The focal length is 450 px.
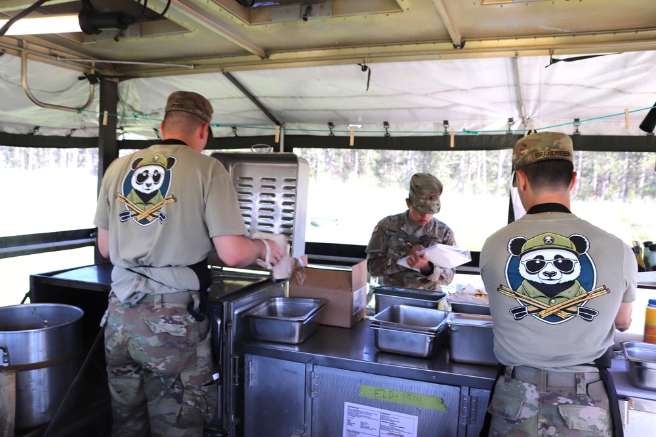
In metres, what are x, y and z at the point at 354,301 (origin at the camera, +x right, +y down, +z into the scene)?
(0.14, 0.44, 2.42)

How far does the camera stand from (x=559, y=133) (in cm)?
168

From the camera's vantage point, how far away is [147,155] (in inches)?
79.1

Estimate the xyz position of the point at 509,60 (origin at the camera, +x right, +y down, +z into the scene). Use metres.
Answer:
(1.11, -0.97, 2.79)

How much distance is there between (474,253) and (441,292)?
76.7 inches

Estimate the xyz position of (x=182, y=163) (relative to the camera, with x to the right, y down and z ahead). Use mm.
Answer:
(-618, -234, 1933)

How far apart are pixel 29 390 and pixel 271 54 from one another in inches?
94.0

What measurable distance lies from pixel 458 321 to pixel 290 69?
2163 millimetres

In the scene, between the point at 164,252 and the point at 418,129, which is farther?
the point at 418,129

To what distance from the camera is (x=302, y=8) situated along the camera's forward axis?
2.43 m

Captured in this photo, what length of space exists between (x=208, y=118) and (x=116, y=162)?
1.53 feet

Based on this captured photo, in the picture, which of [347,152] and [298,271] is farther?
[347,152]

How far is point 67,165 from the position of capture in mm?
4875

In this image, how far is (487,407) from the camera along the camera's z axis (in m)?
1.76

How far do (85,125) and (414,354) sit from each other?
13.8ft

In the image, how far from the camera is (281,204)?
2.75 meters

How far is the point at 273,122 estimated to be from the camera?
14.3 ft

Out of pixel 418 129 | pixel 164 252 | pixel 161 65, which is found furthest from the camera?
pixel 418 129

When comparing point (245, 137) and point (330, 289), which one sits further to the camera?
point (245, 137)

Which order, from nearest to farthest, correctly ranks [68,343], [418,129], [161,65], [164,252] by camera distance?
[164,252] → [68,343] → [161,65] → [418,129]

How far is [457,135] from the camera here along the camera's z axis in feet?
13.2

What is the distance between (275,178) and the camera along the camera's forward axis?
2.78 meters

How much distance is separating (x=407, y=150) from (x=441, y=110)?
0.65 metres
